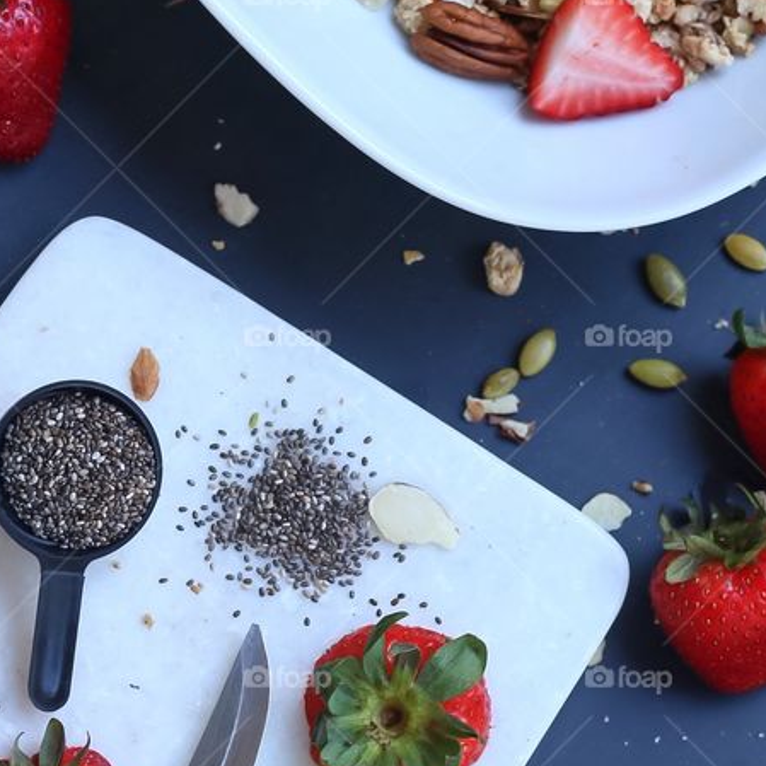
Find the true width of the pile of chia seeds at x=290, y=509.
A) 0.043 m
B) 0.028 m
A
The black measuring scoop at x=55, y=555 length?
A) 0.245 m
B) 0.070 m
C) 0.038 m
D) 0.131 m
B
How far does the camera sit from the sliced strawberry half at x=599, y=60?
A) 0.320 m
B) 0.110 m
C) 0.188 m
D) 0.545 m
D
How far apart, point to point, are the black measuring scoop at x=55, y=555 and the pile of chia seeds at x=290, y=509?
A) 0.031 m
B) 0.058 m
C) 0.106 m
B
